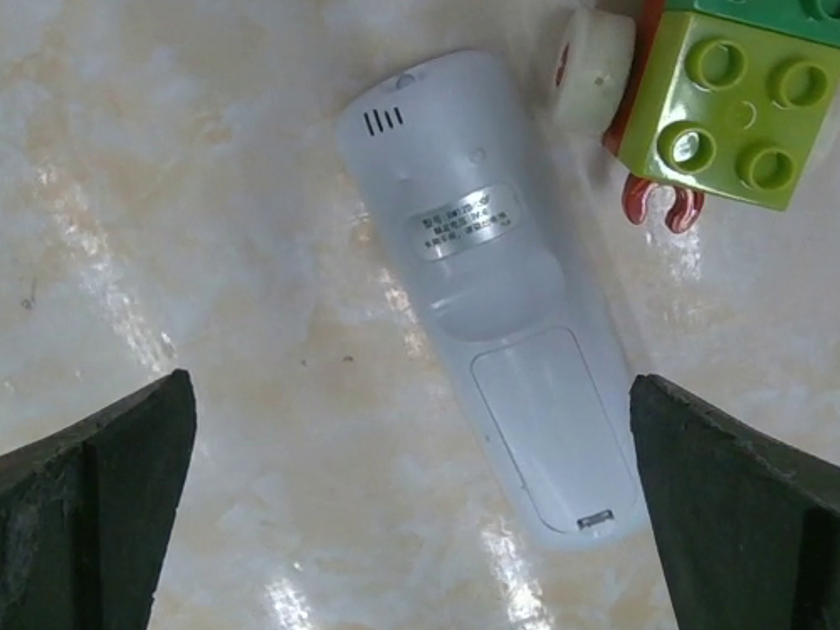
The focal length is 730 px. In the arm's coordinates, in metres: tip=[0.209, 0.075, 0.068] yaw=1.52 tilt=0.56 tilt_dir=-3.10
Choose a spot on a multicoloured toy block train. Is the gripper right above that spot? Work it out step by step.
Multicoloured toy block train: pixel (704, 83)
Going straight down, the gripper lands at: (422, 318)
Gap right in the picture ≈ 0.054 m
Gap up in the picture ≈ 0.061 m
Picture right, in the arm's axes = (cos(yaw), sin(yaw)) = (cos(1.52), sin(1.52)) = (0.051, 0.999)
Picture up, in the arm's axes = (-sin(yaw), cos(yaw)) = (-0.999, 0.051)
Move = gap right · picture right + gap up · picture up = 0.054 · (0.051, 0.999) + 0.061 · (-0.999, 0.051) = (-0.058, 0.057) m
Goal = tip + move = (0.209, 0.075) + (-0.058, 0.057) = (0.151, 0.132) m
Length of the move = √((-0.058)² + 0.057²) = 0.081 m
Lined up (within 0.02 m)? 0.081 ≥ 0.02, so no
